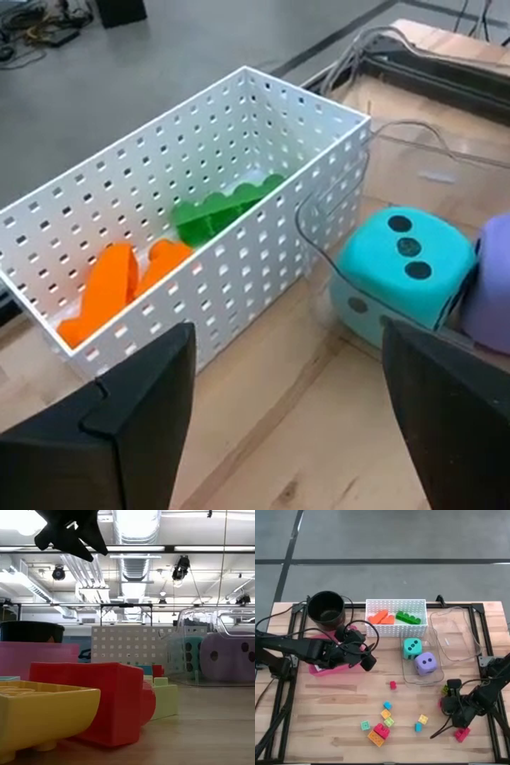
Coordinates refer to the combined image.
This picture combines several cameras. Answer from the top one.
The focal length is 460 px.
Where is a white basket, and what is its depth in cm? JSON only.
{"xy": [217, 184], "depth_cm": 48.4}
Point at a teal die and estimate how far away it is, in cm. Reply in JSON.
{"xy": [404, 261], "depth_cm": 31.6}
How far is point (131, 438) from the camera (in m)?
0.07
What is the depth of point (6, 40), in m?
2.73
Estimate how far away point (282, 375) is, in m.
0.36
